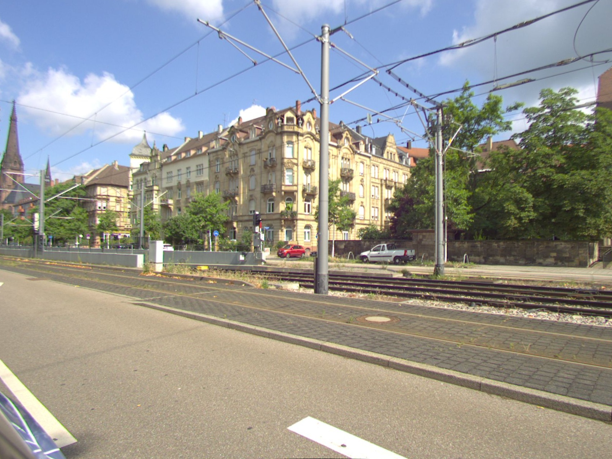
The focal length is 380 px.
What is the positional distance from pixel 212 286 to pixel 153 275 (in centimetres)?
531

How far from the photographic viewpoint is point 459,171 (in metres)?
27.5

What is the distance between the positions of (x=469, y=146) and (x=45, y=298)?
29282mm

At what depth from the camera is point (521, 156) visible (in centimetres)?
2559

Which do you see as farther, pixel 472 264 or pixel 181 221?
pixel 181 221

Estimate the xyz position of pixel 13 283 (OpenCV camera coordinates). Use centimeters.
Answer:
(-1028, 185, 1395)

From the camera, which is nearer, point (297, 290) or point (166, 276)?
point (297, 290)

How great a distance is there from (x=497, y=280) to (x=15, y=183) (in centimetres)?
3411

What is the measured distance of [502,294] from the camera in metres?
11.6

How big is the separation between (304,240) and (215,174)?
20.1 meters

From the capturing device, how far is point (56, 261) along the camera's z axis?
91.8 feet

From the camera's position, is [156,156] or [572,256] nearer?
[572,256]

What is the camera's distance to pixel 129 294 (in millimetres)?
10472

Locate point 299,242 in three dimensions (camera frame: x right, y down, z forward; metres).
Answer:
(-0.86, 1.73, 51.88)

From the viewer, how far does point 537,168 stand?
83.9 ft

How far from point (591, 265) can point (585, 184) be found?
5.55 meters

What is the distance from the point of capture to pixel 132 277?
1586cm

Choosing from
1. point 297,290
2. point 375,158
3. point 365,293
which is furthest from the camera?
point 375,158

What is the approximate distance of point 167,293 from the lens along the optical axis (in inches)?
411

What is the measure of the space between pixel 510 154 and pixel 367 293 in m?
19.8

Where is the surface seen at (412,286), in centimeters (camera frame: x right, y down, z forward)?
(400, 206, 1412)

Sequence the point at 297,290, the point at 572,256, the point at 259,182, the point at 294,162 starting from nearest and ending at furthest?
the point at 297,290, the point at 572,256, the point at 294,162, the point at 259,182

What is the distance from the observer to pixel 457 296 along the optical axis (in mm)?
11106
